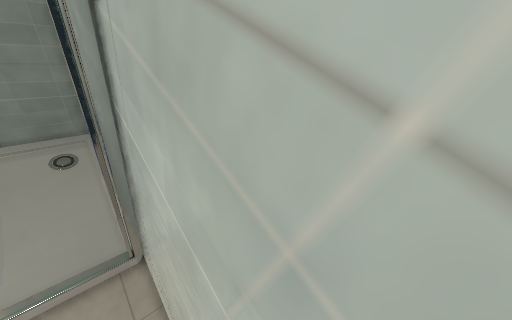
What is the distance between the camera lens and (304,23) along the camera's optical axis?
0.06 meters

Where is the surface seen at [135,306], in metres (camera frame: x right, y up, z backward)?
(-0.438, -0.533, -0.754)

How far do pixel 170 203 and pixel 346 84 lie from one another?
0.24 meters

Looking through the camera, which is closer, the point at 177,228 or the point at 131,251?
the point at 177,228

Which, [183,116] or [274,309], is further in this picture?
[183,116]

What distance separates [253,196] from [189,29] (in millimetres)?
94

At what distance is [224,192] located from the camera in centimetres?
13.1

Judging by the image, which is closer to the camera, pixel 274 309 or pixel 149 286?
pixel 274 309

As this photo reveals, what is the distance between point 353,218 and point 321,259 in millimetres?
26

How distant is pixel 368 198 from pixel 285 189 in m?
0.03

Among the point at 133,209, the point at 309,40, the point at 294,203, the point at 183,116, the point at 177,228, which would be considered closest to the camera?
the point at 309,40

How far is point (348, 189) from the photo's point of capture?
0.06 metres

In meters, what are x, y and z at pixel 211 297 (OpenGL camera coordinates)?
(-0.048, -0.148, -0.223)

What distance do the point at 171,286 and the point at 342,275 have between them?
1.625ft

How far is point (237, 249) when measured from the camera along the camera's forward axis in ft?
0.46

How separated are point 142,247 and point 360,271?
3.031 feet

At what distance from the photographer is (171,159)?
19.8cm

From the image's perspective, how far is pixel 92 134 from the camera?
39.4cm

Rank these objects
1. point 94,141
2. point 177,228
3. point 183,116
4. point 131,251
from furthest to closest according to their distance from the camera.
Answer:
1. point 131,251
2. point 94,141
3. point 177,228
4. point 183,116

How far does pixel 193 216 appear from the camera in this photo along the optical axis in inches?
7.62

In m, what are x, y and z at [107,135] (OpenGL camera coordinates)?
(-0.291, 0.048, -0.407)

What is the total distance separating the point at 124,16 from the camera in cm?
18.9

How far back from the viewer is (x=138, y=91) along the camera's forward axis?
22.2cm
